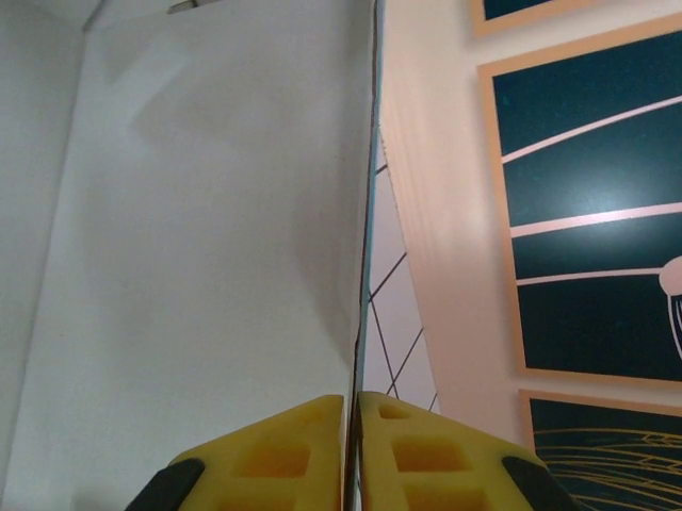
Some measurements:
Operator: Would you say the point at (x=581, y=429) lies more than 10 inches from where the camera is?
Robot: yes
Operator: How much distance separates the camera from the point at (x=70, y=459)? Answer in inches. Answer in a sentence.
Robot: The depth is 6.3 inches.
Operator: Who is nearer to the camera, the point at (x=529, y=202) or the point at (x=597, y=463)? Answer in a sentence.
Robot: The point at (x=529, y=202) is closer to the camera.
